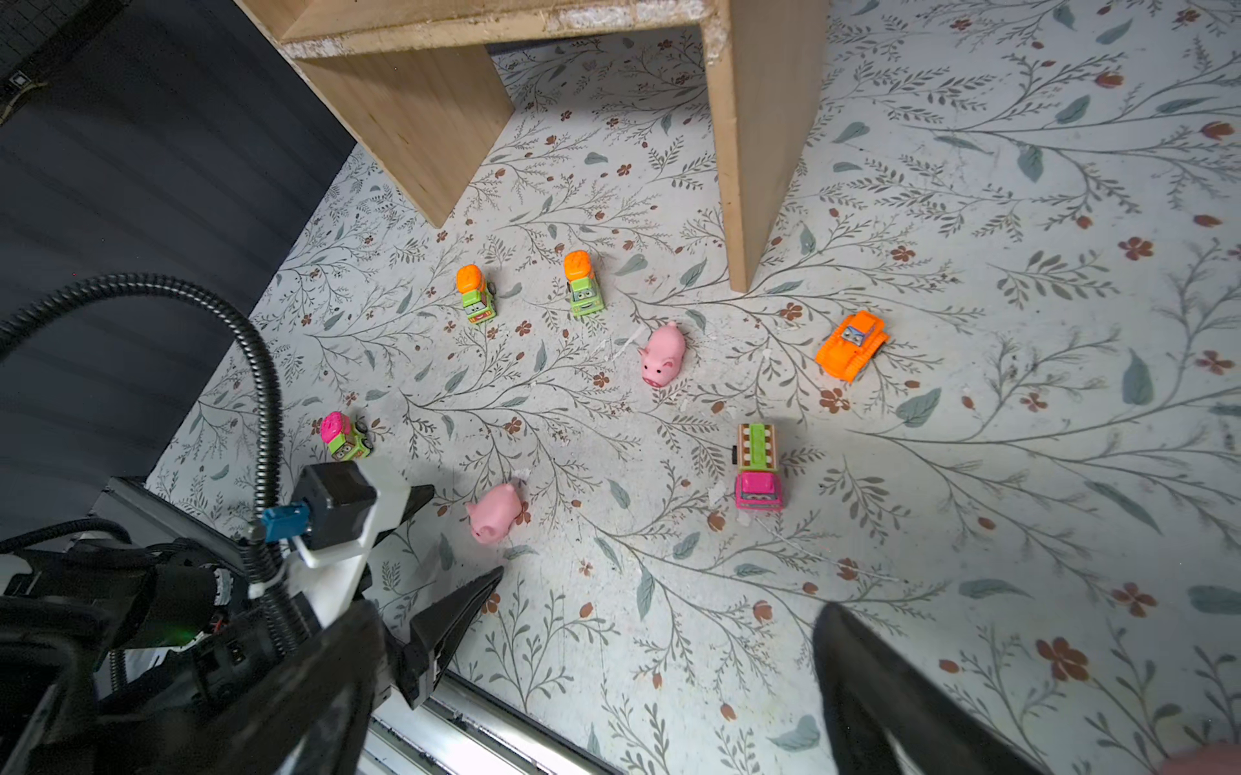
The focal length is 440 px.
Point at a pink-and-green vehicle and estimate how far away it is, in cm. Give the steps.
Position in the image: (760, 491)
Edges: (755, 423), (759, 509)
Size in pixels = √((759 - 755)² + (509 - 423)²) = 86 px
True size ≈ 5.3 cm
Depth = focal length × true size / size in pixels = 440 × 5.3 / 86 = 27.1 cm
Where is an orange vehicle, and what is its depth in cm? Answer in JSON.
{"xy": [855, 340], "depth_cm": 29.3}
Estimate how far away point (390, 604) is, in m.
0.36
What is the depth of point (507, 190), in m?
0.53
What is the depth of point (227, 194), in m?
0.64
